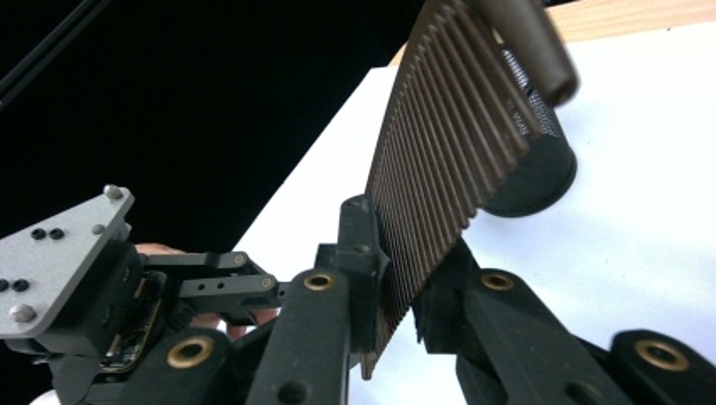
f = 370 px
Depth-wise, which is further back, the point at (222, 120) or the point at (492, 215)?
The farther one is the point at (222, 120).
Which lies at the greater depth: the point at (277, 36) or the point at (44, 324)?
The point at (277, 36) is more distant.
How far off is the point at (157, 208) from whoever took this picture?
Somewhere near 1077 mm.
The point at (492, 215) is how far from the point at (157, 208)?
1045 mm or so.
